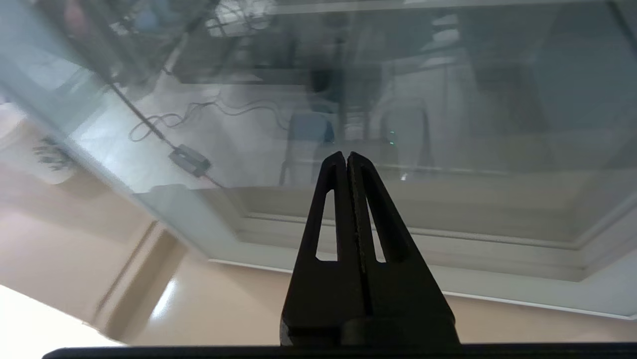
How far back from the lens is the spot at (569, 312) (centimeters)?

Roughly 28.1 cm from the viewpoint.

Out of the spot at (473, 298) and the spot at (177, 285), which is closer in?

The spot at (473, 298) is closest.

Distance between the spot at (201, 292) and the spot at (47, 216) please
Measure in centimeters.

About 27.7 cm.

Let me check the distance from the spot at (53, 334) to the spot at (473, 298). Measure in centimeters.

Around 43.7 cm.

